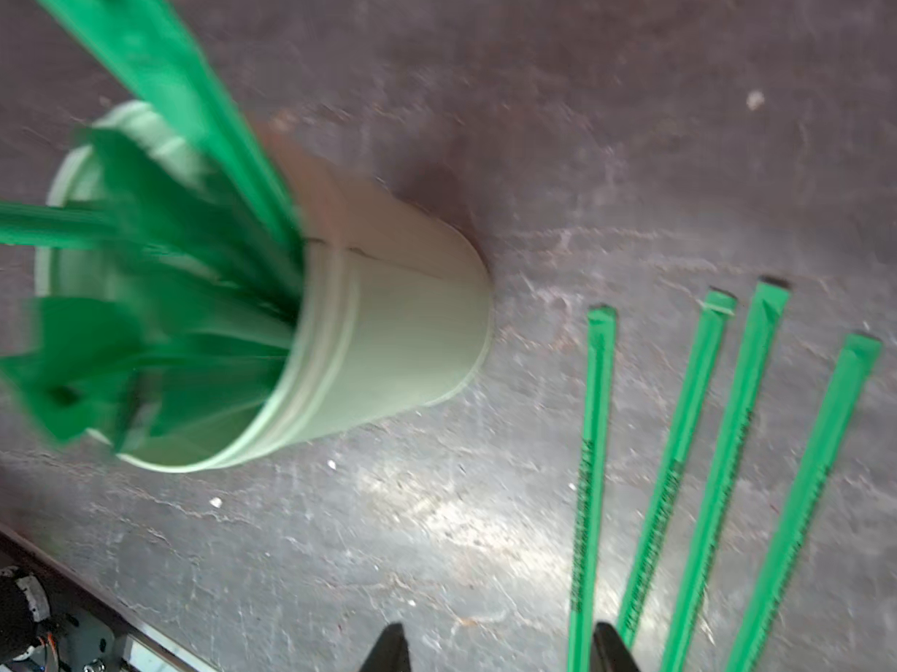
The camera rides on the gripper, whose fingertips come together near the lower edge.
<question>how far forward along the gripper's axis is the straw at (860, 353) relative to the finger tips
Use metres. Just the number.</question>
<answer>0.147</answer>
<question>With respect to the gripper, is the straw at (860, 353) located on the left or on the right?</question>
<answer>right</answer>
